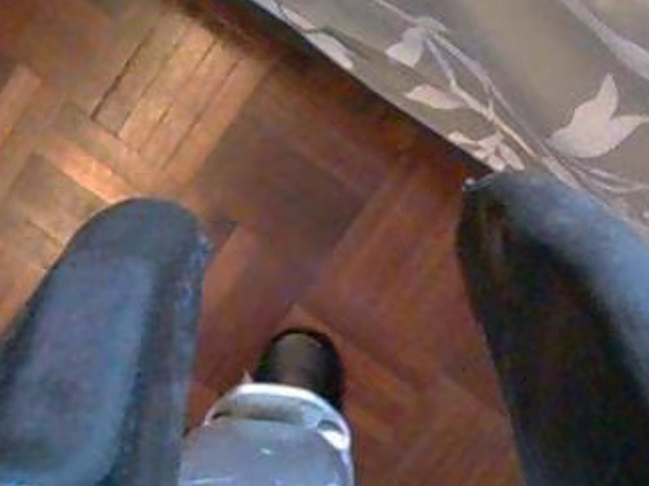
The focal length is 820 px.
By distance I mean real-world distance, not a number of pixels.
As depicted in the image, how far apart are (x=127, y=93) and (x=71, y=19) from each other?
7.6 cm

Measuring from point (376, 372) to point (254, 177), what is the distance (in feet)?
0.633

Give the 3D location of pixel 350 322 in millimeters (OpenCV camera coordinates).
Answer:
(22, 68, 677)

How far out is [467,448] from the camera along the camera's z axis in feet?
2.209

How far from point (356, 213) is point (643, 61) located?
37.9cm

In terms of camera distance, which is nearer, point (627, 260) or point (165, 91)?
point (627, 260)

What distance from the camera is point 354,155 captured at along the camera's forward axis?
25.97 inches

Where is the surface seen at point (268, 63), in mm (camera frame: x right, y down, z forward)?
(-45, -144, 660)

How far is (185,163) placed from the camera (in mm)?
677

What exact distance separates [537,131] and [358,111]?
26.9cm

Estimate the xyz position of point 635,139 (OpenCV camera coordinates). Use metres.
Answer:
(0.136, -0.045, 0.354)

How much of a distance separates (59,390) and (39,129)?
0.668 meters

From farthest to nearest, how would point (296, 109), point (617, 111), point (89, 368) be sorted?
point (296, 109)
point (617, 111)
point (89, 368)

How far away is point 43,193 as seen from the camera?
68.9cm

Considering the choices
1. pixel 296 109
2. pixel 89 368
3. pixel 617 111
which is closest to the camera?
pixel 89 368

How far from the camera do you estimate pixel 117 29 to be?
670 millimetres

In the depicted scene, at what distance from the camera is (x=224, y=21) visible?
2.167 feet

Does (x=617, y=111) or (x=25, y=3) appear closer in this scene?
(x=617, y=111)

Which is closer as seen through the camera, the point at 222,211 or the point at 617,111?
the point at 617,111

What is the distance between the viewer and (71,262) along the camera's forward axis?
0.075 metres

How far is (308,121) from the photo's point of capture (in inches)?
26.01

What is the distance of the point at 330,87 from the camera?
65.6 cm
